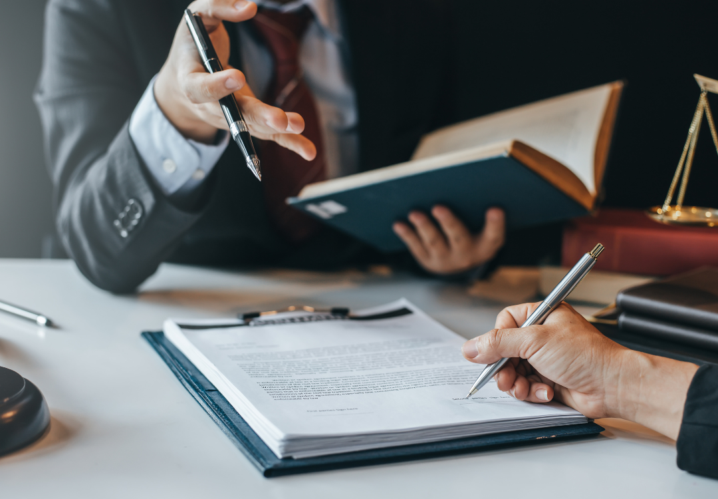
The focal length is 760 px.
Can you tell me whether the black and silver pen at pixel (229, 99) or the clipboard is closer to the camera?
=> The clipboard
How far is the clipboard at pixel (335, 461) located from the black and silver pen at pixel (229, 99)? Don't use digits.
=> Twenty-six centimetres
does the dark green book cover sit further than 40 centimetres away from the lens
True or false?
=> True
